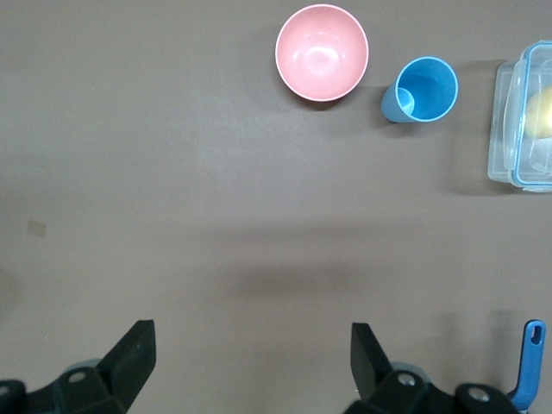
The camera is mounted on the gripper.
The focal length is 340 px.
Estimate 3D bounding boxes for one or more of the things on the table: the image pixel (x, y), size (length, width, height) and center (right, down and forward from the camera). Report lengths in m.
1. blue cup: [425, 90]; [0.084, 0.082, 0.105]; [0.200, -0.164, 0.493] m
2. pink bowl: [322, 51]; [0.134, 0.129, 0.052]; [0.068, -0.229, 0.511] m

